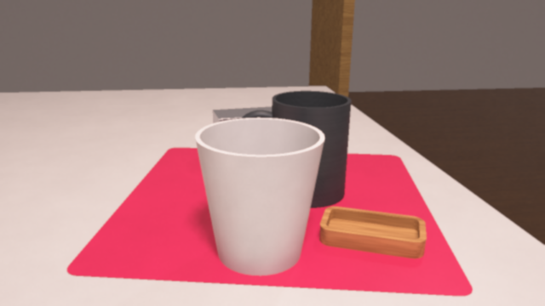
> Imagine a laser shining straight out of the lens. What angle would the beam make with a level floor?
20°
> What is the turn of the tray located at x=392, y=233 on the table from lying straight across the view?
15°
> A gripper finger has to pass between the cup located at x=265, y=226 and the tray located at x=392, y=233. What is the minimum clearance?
17 mm
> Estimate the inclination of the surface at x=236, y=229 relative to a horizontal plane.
82°
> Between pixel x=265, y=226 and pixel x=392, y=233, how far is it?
122 mm
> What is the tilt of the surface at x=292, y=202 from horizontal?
82°
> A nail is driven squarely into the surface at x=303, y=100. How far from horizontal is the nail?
0°
